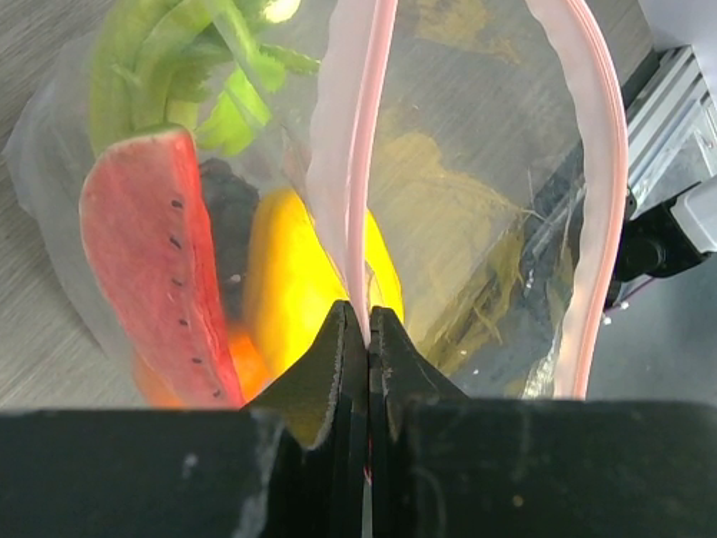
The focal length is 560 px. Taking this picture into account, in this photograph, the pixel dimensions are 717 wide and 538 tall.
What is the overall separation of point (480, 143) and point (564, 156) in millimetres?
120

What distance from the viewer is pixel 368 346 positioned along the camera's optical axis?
0.111 metres

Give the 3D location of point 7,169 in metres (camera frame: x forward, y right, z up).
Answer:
(0.346, -0.214, 0.061)

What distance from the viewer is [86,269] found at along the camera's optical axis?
376 mm

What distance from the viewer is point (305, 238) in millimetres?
252

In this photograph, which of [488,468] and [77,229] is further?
[77,229]

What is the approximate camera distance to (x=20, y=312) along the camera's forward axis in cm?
36.1

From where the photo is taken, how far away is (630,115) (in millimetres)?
652

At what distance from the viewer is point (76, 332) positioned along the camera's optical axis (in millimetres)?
378

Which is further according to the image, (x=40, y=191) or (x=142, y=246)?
(x=40, y=191)

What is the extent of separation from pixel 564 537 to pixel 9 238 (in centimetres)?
39.5

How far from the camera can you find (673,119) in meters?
0.683

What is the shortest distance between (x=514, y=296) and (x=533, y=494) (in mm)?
561

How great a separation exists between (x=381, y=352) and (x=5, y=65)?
0.346 meters

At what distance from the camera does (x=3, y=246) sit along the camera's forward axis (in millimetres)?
350

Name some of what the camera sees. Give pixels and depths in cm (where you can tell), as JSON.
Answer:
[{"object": "zipper", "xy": [365, 112]}, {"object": "red watermelon slice", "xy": [155, 268], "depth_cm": 23.0}, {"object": "yellow fruit", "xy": [294, 276], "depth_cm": 24.9}, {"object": "green leek stalk", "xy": [185, 40]}]

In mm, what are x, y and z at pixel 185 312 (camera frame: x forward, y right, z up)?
(237, -72, -18)

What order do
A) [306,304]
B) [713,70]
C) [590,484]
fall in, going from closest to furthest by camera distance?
1. [590,484]
2. [306,304]
3. [713,70]
